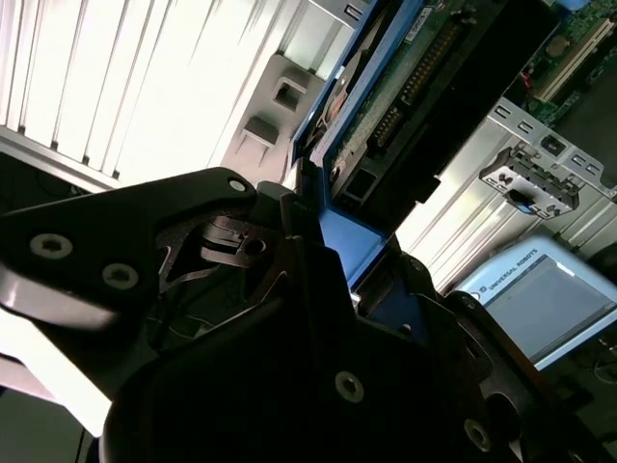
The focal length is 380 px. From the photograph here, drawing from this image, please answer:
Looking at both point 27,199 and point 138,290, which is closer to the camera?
point 138,290

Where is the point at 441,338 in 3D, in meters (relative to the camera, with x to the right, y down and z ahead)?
(0.033, 0.026, 0.093)

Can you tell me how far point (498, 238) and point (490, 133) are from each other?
0.154 metres

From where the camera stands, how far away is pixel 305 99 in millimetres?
427

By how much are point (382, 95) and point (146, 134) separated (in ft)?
1.312

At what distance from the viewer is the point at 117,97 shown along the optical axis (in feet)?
1.434

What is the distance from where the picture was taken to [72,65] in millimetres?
419

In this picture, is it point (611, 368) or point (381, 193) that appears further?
point (611, 368)

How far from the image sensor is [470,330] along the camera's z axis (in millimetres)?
114

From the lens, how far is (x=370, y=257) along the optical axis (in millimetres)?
134

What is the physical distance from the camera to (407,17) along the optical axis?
13.3 cm

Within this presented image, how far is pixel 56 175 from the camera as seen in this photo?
1.604ft

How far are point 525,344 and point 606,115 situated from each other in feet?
1.216

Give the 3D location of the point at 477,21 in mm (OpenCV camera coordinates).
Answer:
(48, -58, 105)

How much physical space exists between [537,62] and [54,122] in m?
0.548

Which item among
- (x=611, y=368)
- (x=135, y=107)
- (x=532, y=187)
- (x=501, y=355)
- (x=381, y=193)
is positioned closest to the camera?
(x=501, y=355)

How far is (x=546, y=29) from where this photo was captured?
4.01 inches

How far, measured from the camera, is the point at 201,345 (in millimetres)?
69

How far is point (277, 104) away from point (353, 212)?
0.291m

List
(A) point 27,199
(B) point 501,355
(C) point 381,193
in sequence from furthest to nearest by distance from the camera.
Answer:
(A) point 27,199, (C) point 381,193, (B) point 501,355

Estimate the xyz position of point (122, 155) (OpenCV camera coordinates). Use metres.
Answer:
(-0.231, -0.092, 0.474)

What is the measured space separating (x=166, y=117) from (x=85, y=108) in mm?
95

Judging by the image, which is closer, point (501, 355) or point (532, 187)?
point (501, 355)
